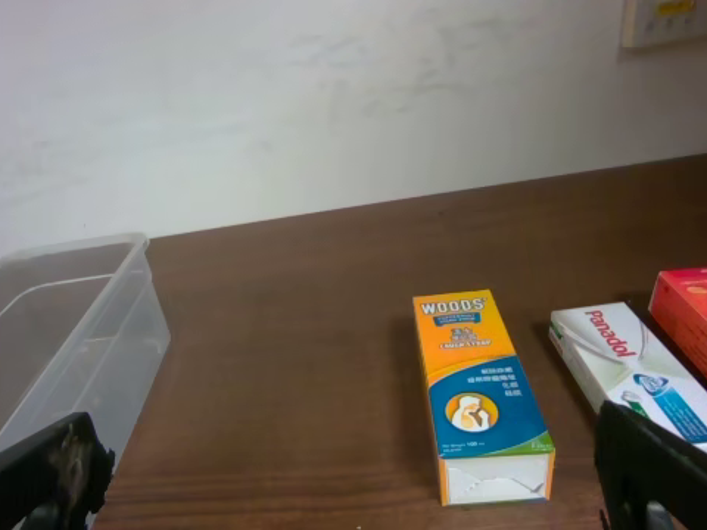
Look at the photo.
(1) Depth to the point at (360, 97), please. [inches] Number only.
Solution: 22.3
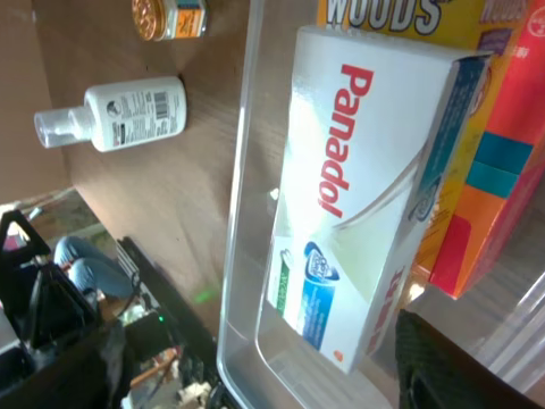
(2) Depth to the point at (367, 35), please. [inches] Number only.
Solution: 4.1
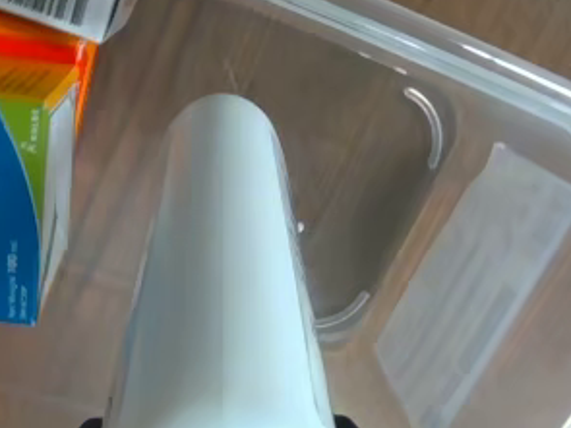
(3) Depth to the point at (343, 181), please. [inches] Number only.
Solution: 9.3
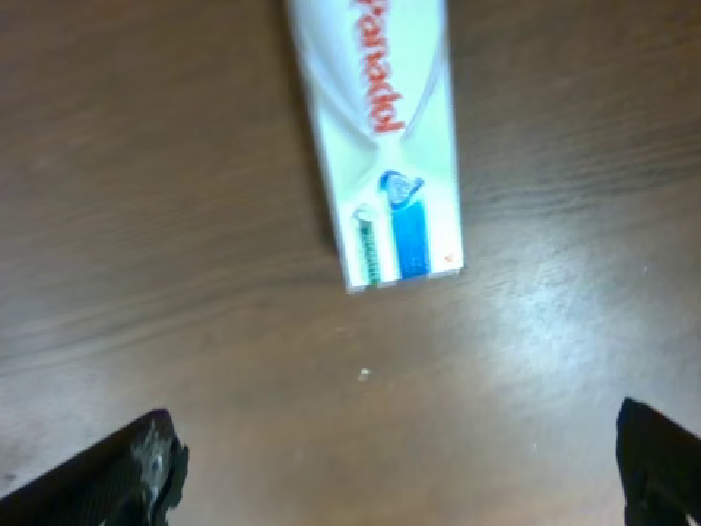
(4) Depth to the point at (197, 491), please. [inches] Number only.
Solution: 11.8
